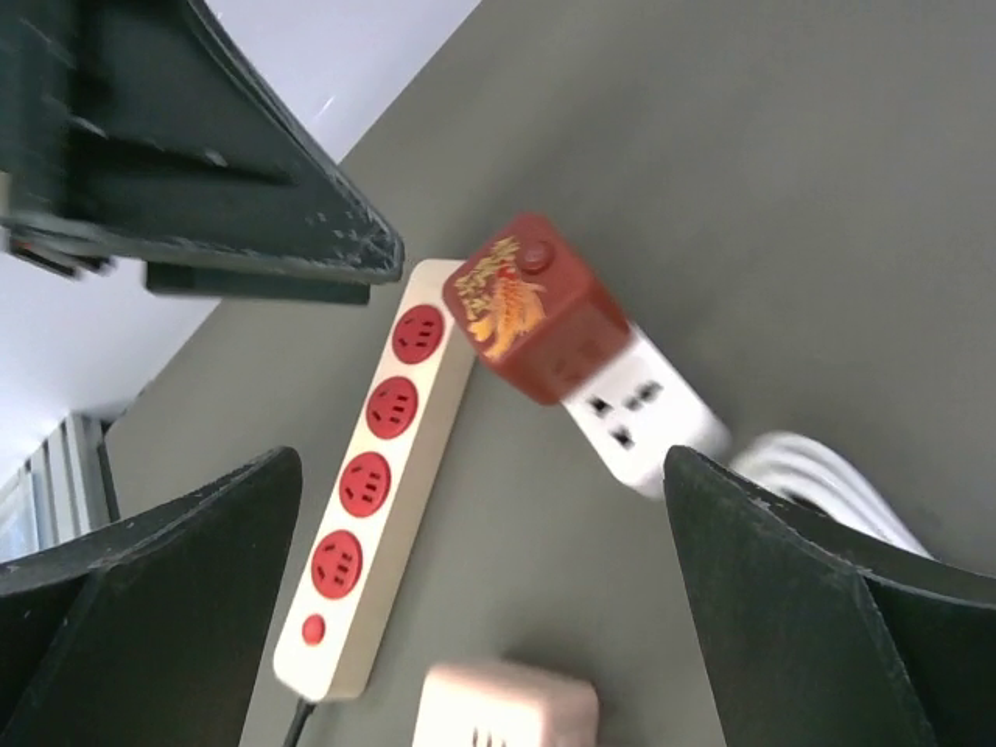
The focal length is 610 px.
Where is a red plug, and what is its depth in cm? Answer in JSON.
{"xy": [545, 326], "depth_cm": 23.7}
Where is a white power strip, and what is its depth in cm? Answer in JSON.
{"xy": [344, 598], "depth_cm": 31.9}
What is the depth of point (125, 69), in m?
0.136
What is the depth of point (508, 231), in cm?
26.2
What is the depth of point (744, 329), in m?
0.286
